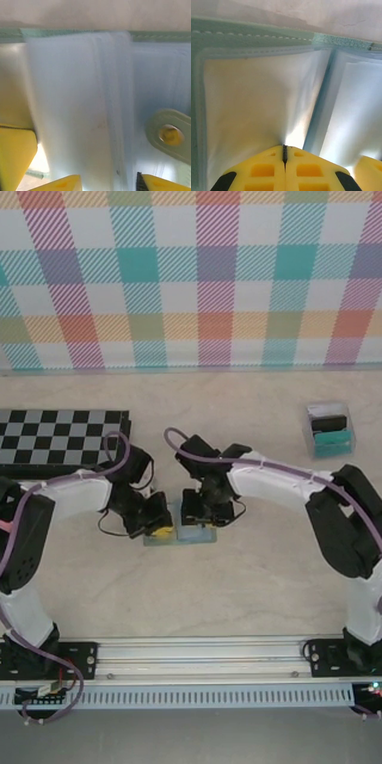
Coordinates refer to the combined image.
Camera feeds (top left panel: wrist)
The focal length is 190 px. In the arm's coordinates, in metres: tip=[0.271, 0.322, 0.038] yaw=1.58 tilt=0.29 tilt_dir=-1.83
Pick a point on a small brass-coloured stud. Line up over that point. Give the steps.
Small brass-coloured stud: at (169, 134)
Going straight down, the gripper lands at: (117, 162)
Gap right in the image ≈ 0.027 m
Gap up in the image ≈ 0.023 m
Image right, in the arm's axes = (cos(yaw), sin(yaw)) = (cos(1.58), sin(1.58)) = (-0.009, 1.000)
Image up, in the arm's axes = (-sin(yaw), cos(yaw)) = (-1.000, -0.009)
Move = gap right × image right + gap up × image up = 0.027 × (-0.009, 1.000) + 0.023 × (-1.000, -0.009) = (-0.023, 0.027) m
New position = tip + move = (0.271, 0.322) + (-0.023, 0.027) = (0.248, 0.349) m
Length of the move = √((-0.023)² + 0.027²) = 0.035 m
Lined up already (within 0.02 m)? 0.035 ≥ 0.02, so no
